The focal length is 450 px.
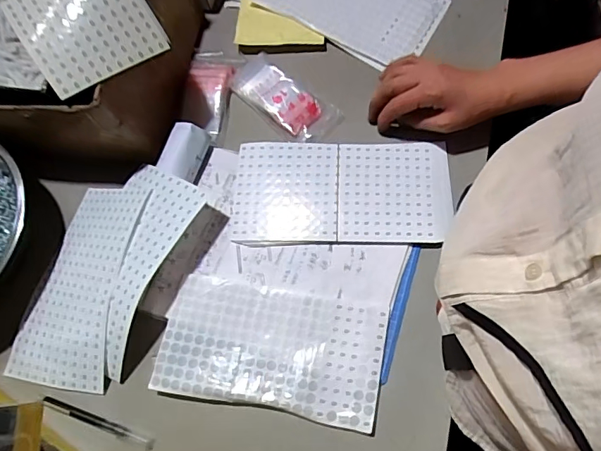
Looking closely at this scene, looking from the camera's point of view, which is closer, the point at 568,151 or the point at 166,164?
the point at 568,151

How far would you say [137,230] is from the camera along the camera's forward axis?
0.507 meters

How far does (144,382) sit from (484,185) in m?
0.396

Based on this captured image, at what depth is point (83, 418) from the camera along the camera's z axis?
0.492m

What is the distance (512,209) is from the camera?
0.312 meters

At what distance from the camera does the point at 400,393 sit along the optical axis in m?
0.449

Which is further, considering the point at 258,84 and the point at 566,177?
the point at 258,84

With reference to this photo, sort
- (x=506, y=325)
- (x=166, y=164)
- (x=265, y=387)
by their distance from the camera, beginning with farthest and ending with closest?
(x=166, y=164) → (x=265, y=387) → (x=506, y=325)

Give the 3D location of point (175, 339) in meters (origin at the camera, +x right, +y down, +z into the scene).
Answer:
(-0.130, 0.120, 0.490)

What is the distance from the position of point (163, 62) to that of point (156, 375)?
360 mm

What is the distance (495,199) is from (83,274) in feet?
1.418

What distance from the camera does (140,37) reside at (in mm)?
490

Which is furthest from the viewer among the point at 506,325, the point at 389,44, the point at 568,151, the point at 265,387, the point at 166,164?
the point at 389,44

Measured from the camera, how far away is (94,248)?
1.722ft

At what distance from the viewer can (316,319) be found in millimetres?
481

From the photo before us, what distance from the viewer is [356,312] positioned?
47.7cm

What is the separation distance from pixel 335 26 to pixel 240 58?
0.438 feet

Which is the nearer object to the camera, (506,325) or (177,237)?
(506,325)

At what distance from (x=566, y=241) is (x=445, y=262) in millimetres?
88

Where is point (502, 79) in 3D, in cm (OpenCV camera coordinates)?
(21.4, -15.5, 46.5)

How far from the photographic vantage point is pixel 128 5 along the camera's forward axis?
483 mm

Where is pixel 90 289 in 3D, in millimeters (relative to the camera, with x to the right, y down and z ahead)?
(-223, 68, 504)

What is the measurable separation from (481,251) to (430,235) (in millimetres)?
193
